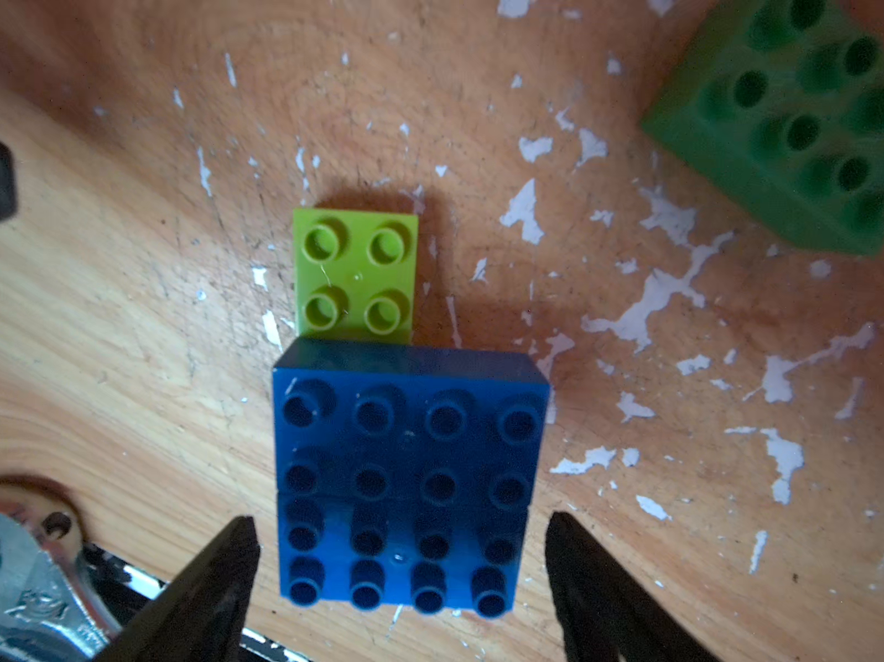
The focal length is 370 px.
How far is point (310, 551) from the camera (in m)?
0.100
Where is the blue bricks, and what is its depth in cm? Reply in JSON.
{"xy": [409, 477], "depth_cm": 9.6}
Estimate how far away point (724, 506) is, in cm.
13.7
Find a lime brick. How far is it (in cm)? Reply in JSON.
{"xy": [355, 269], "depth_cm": 10.1}
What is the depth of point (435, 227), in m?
0.113
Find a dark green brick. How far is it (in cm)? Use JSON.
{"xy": [814, 121], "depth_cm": 8.5}
